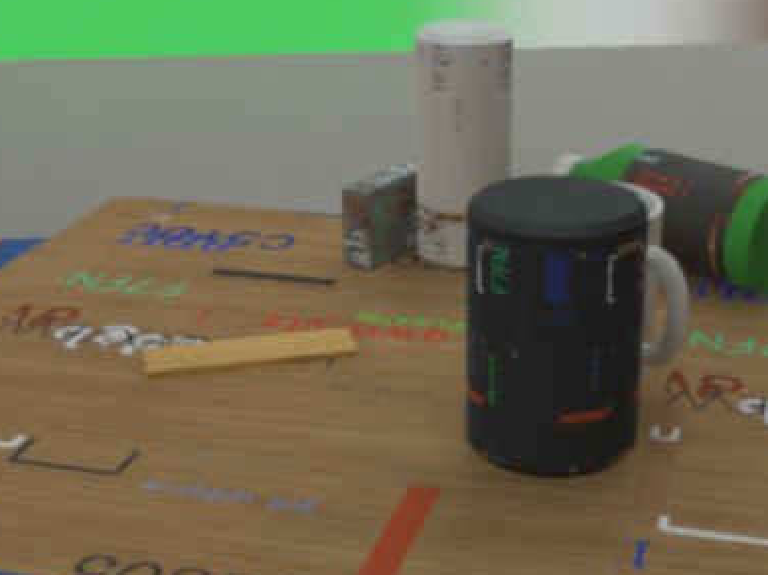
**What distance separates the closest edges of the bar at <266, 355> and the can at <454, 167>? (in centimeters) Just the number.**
10.3

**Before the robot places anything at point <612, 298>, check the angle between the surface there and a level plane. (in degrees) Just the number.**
90

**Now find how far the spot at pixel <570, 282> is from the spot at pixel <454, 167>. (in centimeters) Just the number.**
24.8

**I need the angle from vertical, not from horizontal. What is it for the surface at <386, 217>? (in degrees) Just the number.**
0

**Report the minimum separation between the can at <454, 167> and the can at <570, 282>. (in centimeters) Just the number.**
17.1

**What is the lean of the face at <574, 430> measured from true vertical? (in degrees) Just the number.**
0

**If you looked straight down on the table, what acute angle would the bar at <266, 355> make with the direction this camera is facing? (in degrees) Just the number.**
78

